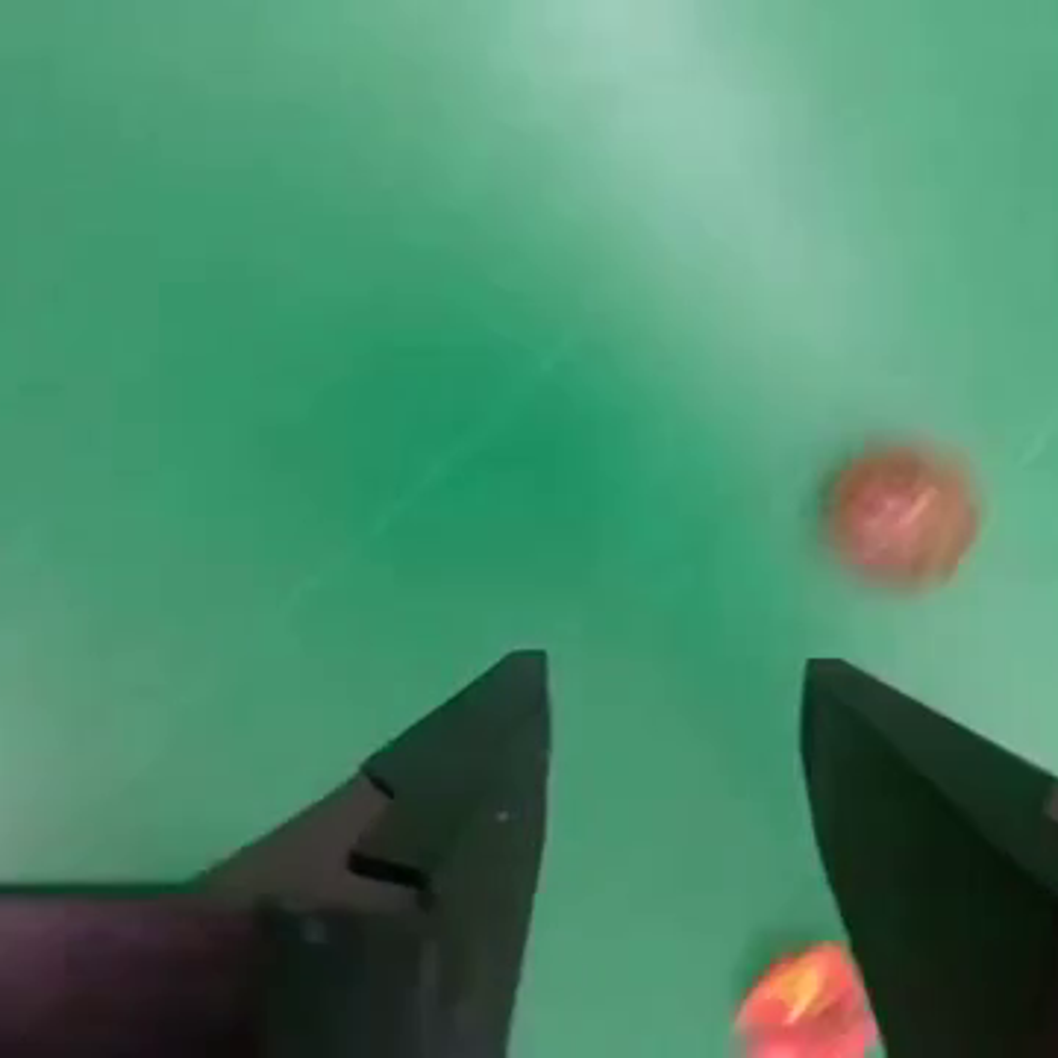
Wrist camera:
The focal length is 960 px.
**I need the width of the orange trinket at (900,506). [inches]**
~1.1 inches

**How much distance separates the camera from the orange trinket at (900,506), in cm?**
~16.9 centimeters

